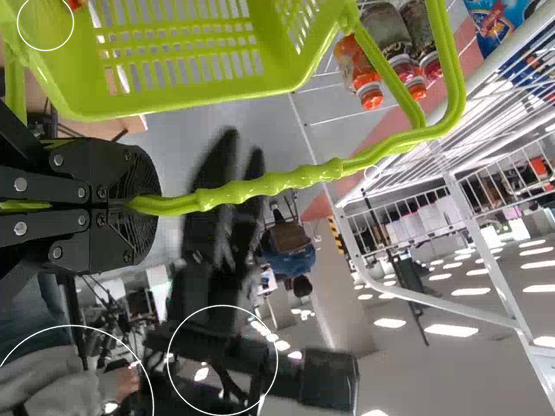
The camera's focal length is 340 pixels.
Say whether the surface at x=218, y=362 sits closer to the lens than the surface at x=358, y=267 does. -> Yes
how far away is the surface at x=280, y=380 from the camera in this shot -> 272 millimetres
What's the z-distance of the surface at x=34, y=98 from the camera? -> 1174 millimetres
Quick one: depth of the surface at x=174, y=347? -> 275 millimetres
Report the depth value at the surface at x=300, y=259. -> 3294 millimetres
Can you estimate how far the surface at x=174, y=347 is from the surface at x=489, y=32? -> 502 millimetres
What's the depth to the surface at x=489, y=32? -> 422 millimetres
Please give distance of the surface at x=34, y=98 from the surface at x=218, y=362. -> 1309 millimetres
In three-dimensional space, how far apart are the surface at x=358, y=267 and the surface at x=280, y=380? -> 364 millimetres
